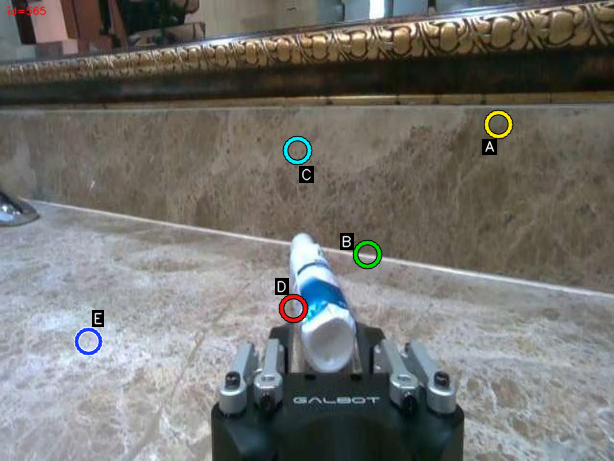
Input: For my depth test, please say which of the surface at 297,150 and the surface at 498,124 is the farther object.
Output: The surface at 297,150.
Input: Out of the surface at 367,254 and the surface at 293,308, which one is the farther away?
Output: The surface at 367,254.
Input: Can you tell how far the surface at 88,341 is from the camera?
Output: 10.0 inches.
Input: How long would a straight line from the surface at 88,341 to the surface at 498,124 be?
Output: 14.7 inches.
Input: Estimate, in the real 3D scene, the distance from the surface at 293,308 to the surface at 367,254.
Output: 4.3 inches.
